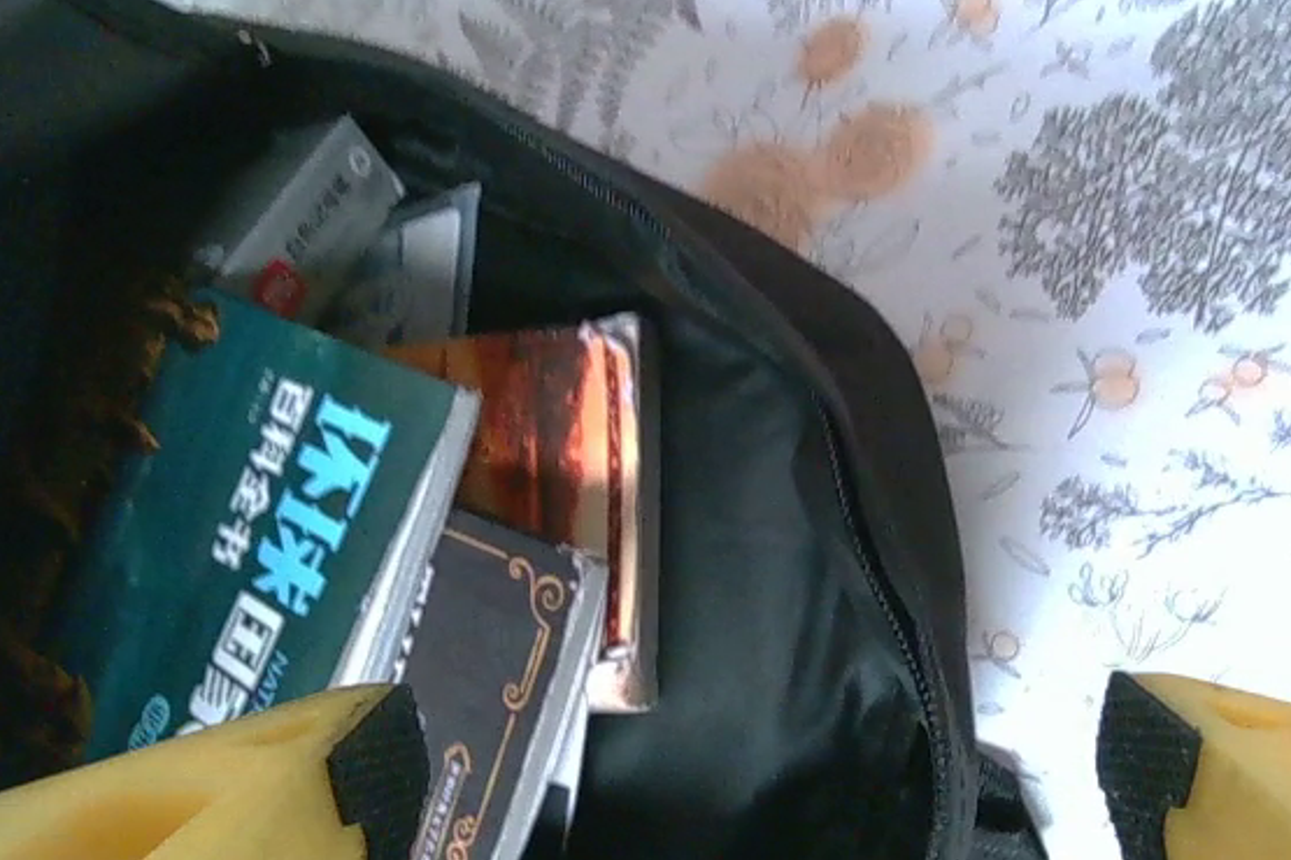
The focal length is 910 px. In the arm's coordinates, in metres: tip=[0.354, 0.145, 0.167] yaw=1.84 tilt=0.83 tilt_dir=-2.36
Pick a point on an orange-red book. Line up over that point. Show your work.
Orange-red book: at (545, 435)
Going straight down, the gripper lands at: (1045, 657)
Gap right in the picture ≈ -0.122 m
Gap up in the picture ≈ 0.061 m
Picture right, in the arm's axes = (cos(yaw), sin(yaw)) = (cos(1.84), sin(1.84)) = (-0.266, 0.964)
Picture up, in the arm's axes = (-sin(yaw), cos(yaw)) = (-0.964, -0.266)
Move = gap right × picture right + gap up × picture up = -0.122 × (-0.266, 0.964) + 0.061 × (-0.964, -0.266) = (-0.026, -0.134) m
Goal = tip + move = (0.354, 0.145) + (-0.026, -0.134) = (0.328, 0.011) m
Distance to move = √((-0.026)² + (-0.134)²) = 0.136 m
Lined up to begin with (within 0.02 m)? 0.136 ≥ 0.02, so no
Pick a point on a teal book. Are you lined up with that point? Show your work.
Teal book: at (243, 517)
Going straight down, the gripper lands at: (1045, 657)
Gap right in the picture ≈ -0.182 m
Gap up in the picture ≈ 0.037 m
Picture right, in the arm's axes = (cos(yaw), sin(yaw)) = (cos(1.84), sin(1.84)) = (-0.266, 0.964)
Picture up, in the arm's axes = (-sin(yaw), cos(yaw)) = (-0.964, -0.266)
Move = gap right × picture right + gap up × picture up = -0.182 × (-0.266, 0.964) + 0.037 × (-0.964, -0.266) = (0.013, -0.185) m
Goal = tip + move = (0.354, 0.145) + (0.013, -0.185) = (0.367, -0.040) m
Distance to move = √(0.013² + (-0.185)²) = 0.185 m
Lined up (within 0.02 m)? 0.185 ≥ 0.02, so no
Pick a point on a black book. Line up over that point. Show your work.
Black book: at (498, 691)
Going straight down, the gripper lands at: (1045, 657)
Gap right in the picture ≈ -0.115 m
Gap up in the picture ≈ -0.007 m
Picture right, in the arm's axes = (cos(yaw), sin(yaw)) = (cos(1.84), sin(1.84)) = (-0.266, 0.964)
Picture up, in the arm's axes = (-sin(yaw), cos(yaw)) = (-0.964, -0.266)
Move = gap right × picture right + gap up × picture up = -0.115 × (-0.266, 0.964) + (-0.007) × (-0.964, -0.266) = (0.037, -0.109) m
Goal = tip + move = (0.354, 0.145) + (0.037, -0.109) = (0.391, 0.036) m
Distance to move = √(0.037² + (-0.109)²) = 0.115 m
Lined up to begin with (within 0.02 m)? 0.115 ≥ 0.02, so no
